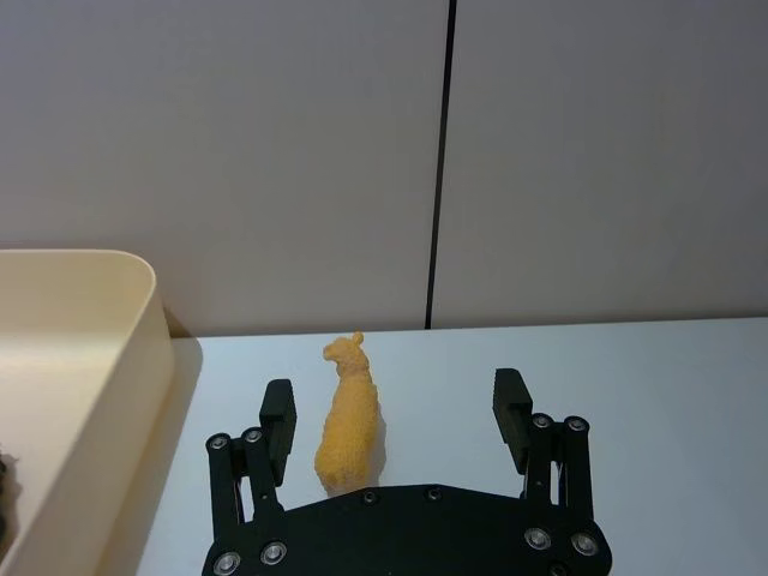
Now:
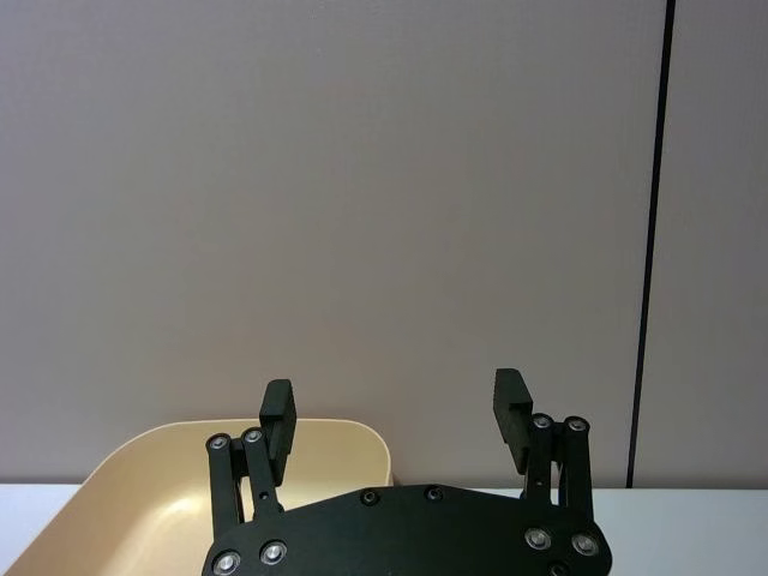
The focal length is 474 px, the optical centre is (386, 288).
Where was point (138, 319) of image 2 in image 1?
out of view
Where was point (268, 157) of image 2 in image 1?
out of view
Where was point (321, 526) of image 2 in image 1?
on the gripper
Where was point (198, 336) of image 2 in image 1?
out of view
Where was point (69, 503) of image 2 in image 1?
out of view
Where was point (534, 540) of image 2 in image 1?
on the gripper
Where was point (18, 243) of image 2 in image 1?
out of view
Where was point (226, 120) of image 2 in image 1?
out of view
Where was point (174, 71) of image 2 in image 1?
out of view
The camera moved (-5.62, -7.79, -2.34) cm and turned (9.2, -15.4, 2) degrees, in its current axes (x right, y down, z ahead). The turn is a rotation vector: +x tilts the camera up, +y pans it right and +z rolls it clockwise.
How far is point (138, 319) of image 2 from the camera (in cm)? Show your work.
Match in image 1: out of view, so can't triangulate
Depth ≈ 37.9 cm
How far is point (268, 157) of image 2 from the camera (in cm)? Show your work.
Match in image 1: out of view, so can't triangulate
Depth ≈ 30.5 cm
